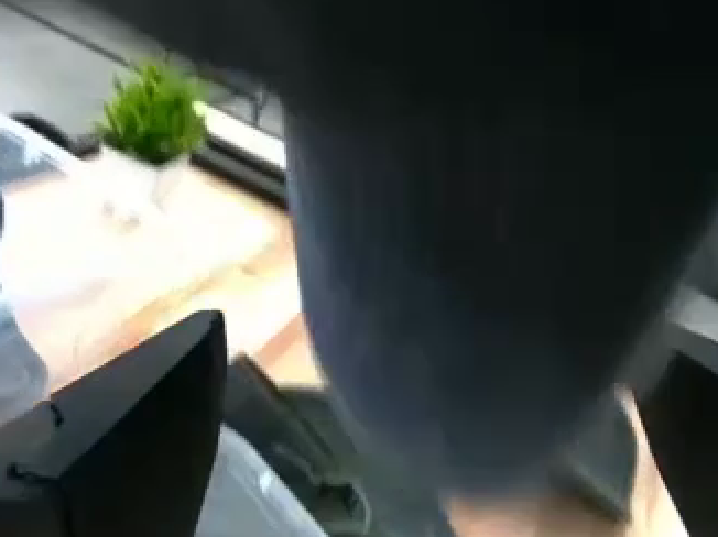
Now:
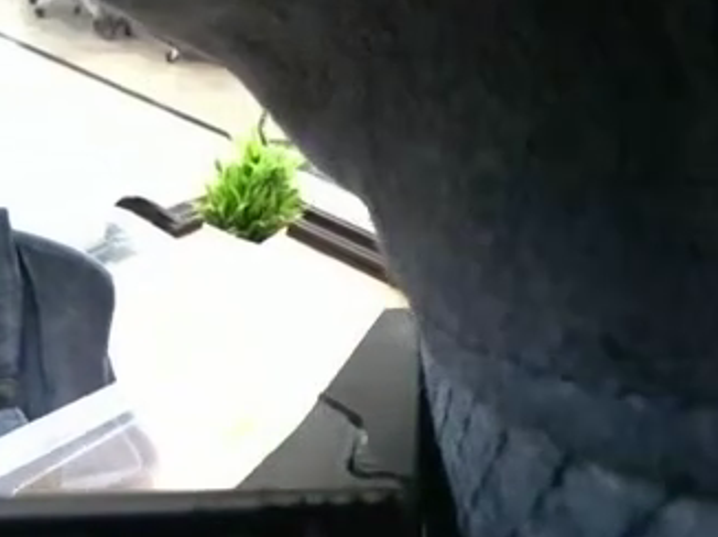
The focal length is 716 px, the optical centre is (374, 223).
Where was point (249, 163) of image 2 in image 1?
[152, 83]
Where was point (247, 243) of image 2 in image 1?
[148, 164]
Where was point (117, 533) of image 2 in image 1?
on the gripper
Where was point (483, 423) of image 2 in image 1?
moved
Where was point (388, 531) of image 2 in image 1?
on the gripper
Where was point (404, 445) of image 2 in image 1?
on the gripper
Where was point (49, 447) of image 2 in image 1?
out of view
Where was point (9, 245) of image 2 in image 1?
out of view
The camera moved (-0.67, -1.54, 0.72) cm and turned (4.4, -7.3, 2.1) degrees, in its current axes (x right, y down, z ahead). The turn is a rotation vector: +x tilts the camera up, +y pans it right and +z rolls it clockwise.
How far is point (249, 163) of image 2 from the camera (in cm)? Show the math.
In image 1: (152, 83)
Lens distortion: small
With the camera's turn undone = (152, 83) rotated by (-4.4, 7.3, -2.1) degrees = (247, 149)
Shift in y = 149 - 163 = -14 px
Pixels from centre = 149 - 223 = -74 px
Depth = (focal length * move down - pixels from centre * move ahead) / shift = (716 * (-1.54) - (-74) * 0.72) / (-14) = (-1102.64 - (-53.28)) / (-14) = -1049.36 / (-14) = 75.0 cm
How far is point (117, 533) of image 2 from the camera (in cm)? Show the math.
In image 1: it moves with the camera, so can't triangulate
Estimated depth ≈ 3.6 cm
